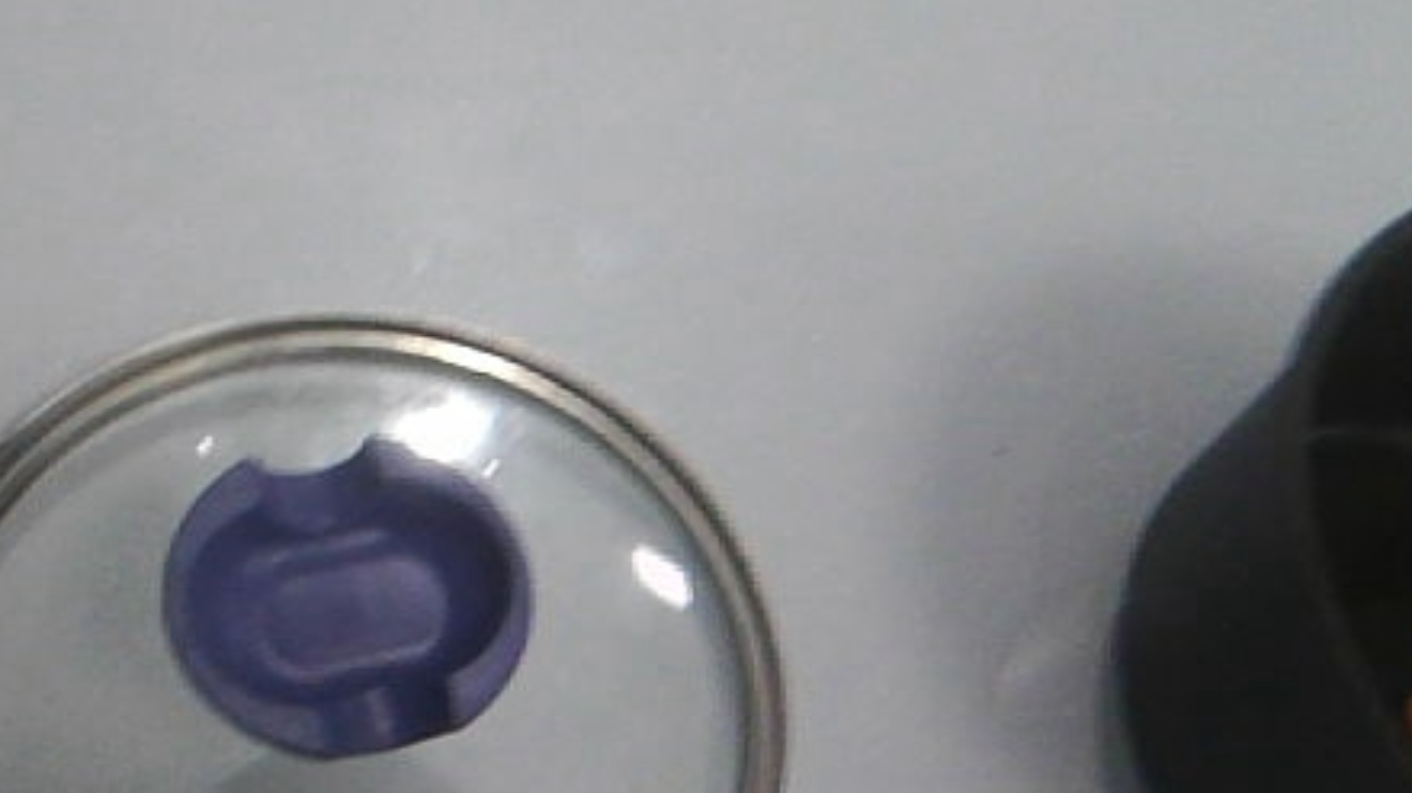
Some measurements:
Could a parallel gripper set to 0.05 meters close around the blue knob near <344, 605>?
no
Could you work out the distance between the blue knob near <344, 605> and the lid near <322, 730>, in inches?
0.9
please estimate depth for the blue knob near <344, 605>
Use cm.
26.4
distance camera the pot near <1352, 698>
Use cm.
24.5
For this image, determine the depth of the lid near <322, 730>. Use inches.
9.9
